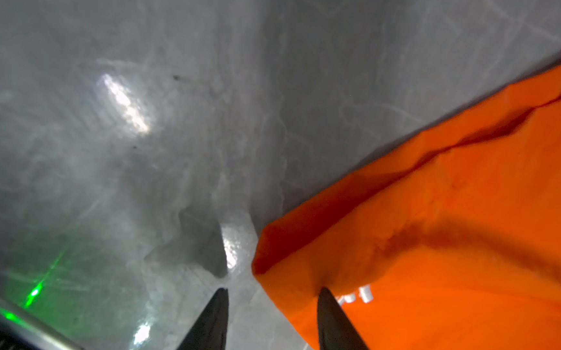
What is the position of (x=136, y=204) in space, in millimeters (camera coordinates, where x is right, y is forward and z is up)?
(-53, 78, -10)

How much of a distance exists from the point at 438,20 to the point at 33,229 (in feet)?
0.523

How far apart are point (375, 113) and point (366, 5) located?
0.114ft

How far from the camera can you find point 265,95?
75mm

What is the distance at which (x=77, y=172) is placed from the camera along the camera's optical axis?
6.9 centimetres

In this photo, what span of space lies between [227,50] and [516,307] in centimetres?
24.5

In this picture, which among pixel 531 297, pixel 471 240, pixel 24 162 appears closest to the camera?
pixel 24 162

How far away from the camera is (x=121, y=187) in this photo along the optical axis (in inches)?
2.92

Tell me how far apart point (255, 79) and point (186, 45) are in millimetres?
22

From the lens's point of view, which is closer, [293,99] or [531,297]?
[293,99]

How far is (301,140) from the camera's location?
85 mm

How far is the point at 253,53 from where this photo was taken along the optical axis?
0.228 ft

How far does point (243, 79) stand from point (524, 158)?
140 mm

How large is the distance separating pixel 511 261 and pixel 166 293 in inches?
7.37

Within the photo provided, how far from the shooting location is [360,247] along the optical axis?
99 mm

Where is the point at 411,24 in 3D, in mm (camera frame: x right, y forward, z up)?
(46, 78, 50)

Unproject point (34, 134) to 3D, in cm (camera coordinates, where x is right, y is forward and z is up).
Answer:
(-7.4, 6.3, 1.2)

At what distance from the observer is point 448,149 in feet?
0.332

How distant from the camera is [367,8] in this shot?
73 mm

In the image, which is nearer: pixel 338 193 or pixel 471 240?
pixel 338 193

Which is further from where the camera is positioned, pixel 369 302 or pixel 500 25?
pixel 369 302

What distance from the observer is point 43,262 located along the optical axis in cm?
7.7

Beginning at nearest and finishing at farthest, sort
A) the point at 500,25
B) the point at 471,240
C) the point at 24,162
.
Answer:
the point at 24,162 → the point at 500,25 → the point at 471,240
